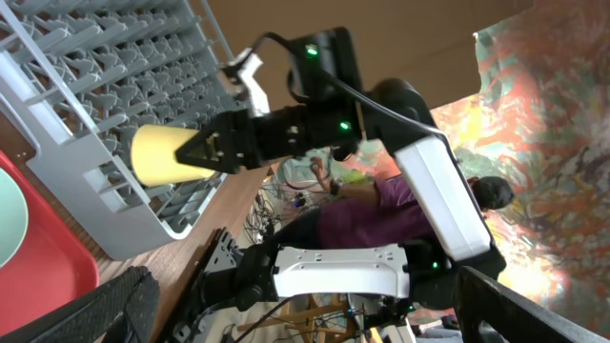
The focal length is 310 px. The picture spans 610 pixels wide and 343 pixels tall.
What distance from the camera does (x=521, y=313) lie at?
66 millimetres

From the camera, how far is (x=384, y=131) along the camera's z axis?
1.042 feet

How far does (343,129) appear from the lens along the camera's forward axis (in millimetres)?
334

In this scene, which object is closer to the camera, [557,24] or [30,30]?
[30,30]

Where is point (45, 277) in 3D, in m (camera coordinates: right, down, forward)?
(-0.277, 0.112, 0.325)

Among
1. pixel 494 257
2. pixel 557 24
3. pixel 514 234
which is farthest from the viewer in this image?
pixel 514 234

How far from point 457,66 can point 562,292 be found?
3.295m

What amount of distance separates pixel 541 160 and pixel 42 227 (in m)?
3.180

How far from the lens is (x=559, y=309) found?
3.011 metres

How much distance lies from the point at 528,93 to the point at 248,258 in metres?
2.767

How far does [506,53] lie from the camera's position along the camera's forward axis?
7.656 ft

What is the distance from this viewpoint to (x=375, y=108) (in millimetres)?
311

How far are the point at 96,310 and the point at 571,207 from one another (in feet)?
11.546

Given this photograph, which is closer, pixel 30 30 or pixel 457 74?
pixel 30 30

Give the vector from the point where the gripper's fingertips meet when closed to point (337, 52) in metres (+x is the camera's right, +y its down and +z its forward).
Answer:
(0.033, -0.153, 0.212)

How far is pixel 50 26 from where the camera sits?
39.8 cm

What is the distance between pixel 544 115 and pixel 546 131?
137mm

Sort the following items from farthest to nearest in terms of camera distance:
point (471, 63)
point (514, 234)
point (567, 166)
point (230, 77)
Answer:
point (514, 234) → point (567, 166) → point (471, 63) → point (230, 77)

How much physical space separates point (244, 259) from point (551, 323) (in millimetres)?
464

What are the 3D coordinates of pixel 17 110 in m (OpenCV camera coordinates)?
(-0.294, -0.063, 0.312)

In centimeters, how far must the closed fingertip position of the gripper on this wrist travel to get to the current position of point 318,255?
39.0

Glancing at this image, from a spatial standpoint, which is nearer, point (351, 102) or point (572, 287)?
point (351, 102)

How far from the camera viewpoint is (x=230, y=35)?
2.665 feet

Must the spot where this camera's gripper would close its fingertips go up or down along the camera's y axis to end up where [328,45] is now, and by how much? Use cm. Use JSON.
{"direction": "up", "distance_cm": 15.8}

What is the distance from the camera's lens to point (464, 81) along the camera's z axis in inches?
33.36

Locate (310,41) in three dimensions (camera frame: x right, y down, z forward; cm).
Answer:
(0.4, -12.6, 29.8)

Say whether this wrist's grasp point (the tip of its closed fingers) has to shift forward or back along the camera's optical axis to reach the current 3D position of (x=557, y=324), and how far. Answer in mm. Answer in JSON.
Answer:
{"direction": "back", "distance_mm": 35}
